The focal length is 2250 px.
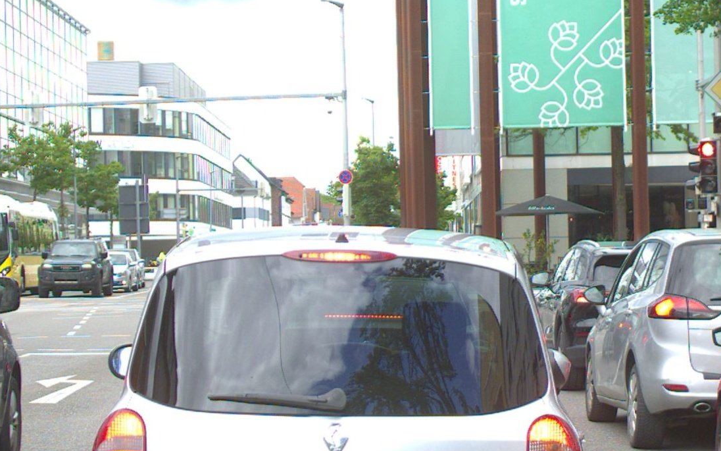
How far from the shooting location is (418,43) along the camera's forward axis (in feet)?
258

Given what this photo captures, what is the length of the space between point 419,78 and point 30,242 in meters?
15.5

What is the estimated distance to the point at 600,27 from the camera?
6485 centimetres

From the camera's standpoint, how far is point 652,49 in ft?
213

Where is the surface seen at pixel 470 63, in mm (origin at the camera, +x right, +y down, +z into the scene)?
(3168, -4613, 64887)

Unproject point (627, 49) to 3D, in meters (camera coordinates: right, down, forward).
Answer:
(7.70, -5.03, 64.86)

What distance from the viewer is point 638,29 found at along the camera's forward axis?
64826 mm

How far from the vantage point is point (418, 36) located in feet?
258

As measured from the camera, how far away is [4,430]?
14345mm

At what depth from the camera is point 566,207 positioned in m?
74.7

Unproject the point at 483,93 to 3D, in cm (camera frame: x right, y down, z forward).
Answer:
(353, -376, 6487)

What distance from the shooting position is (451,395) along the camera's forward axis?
6.86 meters

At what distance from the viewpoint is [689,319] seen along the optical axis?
16221 millimetres

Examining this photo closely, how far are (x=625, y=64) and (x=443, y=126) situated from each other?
18.1 ft

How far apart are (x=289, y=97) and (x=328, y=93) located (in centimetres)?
114
